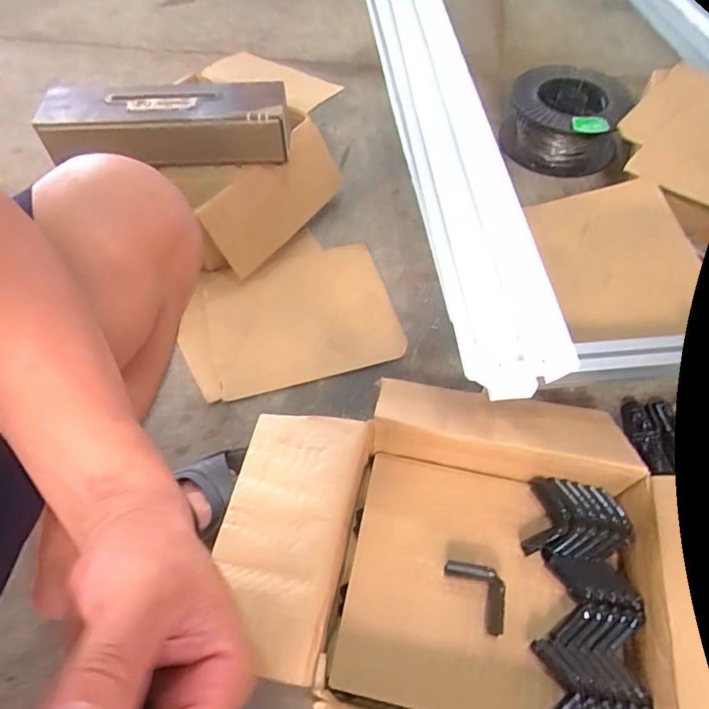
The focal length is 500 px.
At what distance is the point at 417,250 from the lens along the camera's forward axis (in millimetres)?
909

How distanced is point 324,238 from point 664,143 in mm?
650

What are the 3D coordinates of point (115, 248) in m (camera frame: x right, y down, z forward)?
(-0.166, -0.073, 0.346)

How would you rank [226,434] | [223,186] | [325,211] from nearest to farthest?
[226,434] < [223,186] < [325,211]

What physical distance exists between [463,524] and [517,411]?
6.23 inches

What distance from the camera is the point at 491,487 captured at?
2.106 ft

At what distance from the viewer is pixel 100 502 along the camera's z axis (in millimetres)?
246

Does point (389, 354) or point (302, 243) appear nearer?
point (389, 354)

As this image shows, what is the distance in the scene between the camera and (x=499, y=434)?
0.583m

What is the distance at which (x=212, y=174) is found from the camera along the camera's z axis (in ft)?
2.758

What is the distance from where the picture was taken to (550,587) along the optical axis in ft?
1.905

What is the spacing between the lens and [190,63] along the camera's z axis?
1.315 metres

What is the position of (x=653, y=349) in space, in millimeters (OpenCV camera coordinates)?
(381, -6, 635)

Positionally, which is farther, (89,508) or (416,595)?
(416,595)

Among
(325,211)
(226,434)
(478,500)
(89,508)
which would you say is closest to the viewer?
(89,508)

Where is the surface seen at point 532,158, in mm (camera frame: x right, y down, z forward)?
(402, -443, 1126)

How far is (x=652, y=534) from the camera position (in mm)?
549

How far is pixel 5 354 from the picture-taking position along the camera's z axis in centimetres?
26.2

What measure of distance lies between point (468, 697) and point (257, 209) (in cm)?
76.6

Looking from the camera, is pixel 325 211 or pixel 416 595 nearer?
pixel 416 595

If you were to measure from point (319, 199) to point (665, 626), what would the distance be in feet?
2.562

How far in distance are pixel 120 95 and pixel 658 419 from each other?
971 millimetres

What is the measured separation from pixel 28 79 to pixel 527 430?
5.203ft
